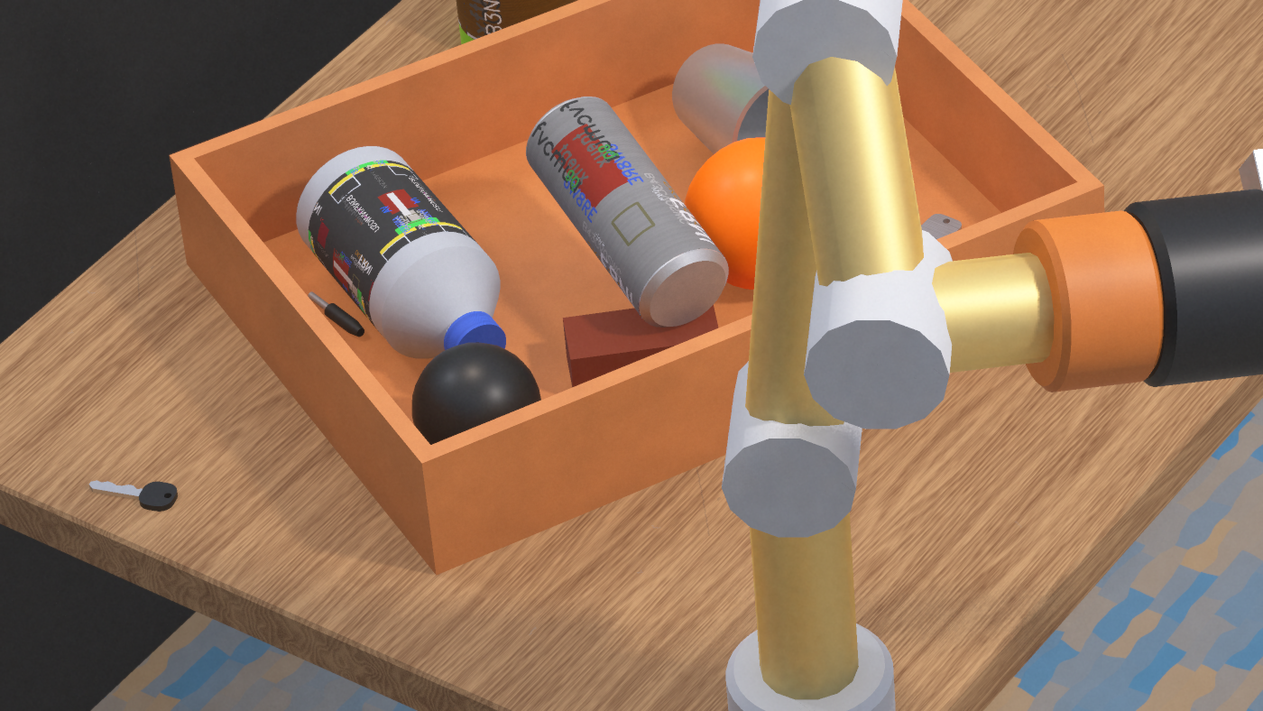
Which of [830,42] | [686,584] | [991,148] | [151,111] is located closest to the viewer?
[830,42]

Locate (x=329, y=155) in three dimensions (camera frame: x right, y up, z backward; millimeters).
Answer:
(-164, 109, -2805)

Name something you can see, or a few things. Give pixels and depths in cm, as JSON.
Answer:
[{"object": "key", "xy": [146, 495], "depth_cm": 266.0}, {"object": "can", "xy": [627, 212], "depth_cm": 267.7}]

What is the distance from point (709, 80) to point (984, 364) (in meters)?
0.618

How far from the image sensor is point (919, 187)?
2.812 m

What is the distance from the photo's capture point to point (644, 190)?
2.684 meters

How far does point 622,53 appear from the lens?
112.95 inches

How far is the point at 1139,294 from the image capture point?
7.226 ft

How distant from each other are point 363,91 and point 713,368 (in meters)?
0.297

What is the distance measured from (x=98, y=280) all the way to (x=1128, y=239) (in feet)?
2.553

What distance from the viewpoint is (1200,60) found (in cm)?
288.7

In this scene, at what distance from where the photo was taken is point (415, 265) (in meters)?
2.684

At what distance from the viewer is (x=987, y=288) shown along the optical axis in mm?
2204

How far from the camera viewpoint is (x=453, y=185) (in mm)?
2843

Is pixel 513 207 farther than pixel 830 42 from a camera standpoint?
Yes

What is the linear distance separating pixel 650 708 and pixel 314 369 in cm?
28.1

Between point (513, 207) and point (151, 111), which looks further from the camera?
point (151, 111)

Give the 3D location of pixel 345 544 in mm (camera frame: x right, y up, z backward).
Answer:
(-145, -96, -2625)
